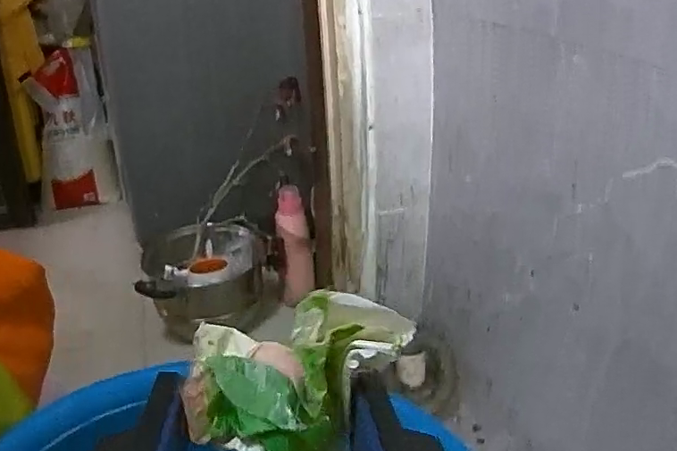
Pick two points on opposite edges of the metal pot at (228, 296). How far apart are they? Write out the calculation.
Actual size ≈ 23.0 cm
Opposite edges: (137, 282), (263, 282)
Size in pixels = 263 − 137 = 126 px
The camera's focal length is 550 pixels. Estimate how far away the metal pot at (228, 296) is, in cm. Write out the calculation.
Depth = focal length × actual size / size in pixels = 550 × 23.0 / 126 = 100.4 cm
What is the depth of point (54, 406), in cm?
29.5
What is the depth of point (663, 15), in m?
0.32
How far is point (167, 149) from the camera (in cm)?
110.1
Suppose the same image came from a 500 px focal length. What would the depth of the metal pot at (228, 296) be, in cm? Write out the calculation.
Depth = focal length × actual size / size in pixels = 500 × 23.0 / 126 = 91.3 cm
